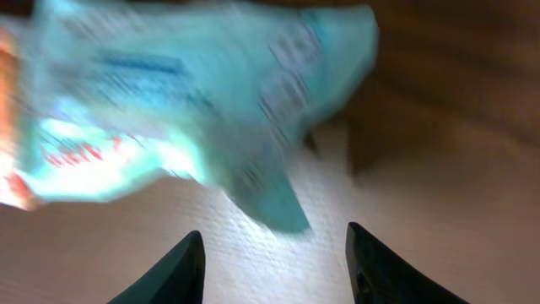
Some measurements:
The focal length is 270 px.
| tool-frame move to the packet at 213,78 | left 1 in, up 2 in, forward 1 in |
